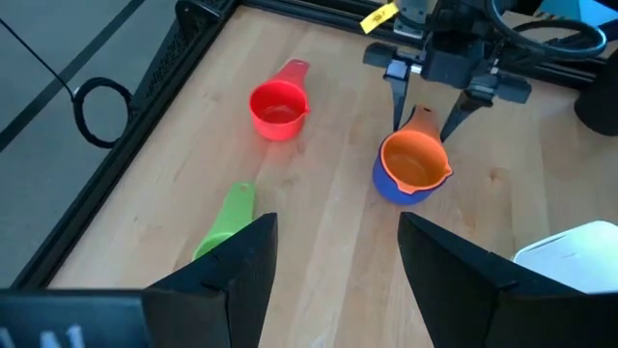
Is point <347, 106> nearer the camera than point <195, 177>, or is it the reverse?
1: point <195, 177>
2: point <347, 106>
Answer: 1
Between point <441, 215> and point <347, 106>, how far is it?
1: 0.38 m
2: 0.20 m
3: 0.69 m
Answer: 2
From where the camera sits, does point <277, 35> lie nearer than point <441, 215>?
1: Yes
2: No
Answer: 2
Would you say point <197, 133> sits under 0.3 m away from the camera?
1: No
2: Yes
Answer: 1
distance from point <312, 117> to point <277, 35>?
1: 0.19 m
2: 0.43 m
3: 0.28 m
Answer: 1
Tell me the distance from the camera to point <320, 148>.
1: 0.43 m
2: 0.74 m
3: 2.21 m
4: 1.28 m
Answer: 1
what's the real distance point <195, 177> to point <197, 133>
1: 0.07 m
2: 0.03 m
Answer: 1
What depth would a depth sensor at the camera report for point <312, 117>?
1: 0.46 m
2: 0.86 m
Answer: 1
